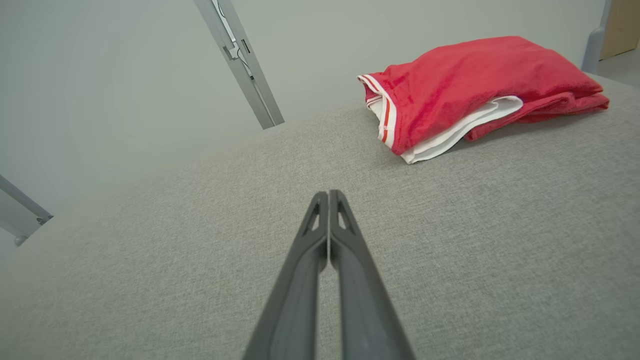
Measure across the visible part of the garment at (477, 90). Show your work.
True span ≈ 19.8 cm
Edge pixels: (378, 119), (572, 64)
Span in pixels = √((572 − 378)² + (119 − 64)²) = 202 px
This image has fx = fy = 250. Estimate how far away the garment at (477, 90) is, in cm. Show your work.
Distance from the camera = focal length × true span / span in pixels = 250 × 19.8 / 202 = 24.5 cm
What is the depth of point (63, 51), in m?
0.63
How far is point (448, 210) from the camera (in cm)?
20.2
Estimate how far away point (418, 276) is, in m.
0.17
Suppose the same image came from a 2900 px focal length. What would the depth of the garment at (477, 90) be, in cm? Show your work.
Distance from the camera = focal length × true span / span in pixels = 2900 × 19.8 / 202 = 284.3 cm
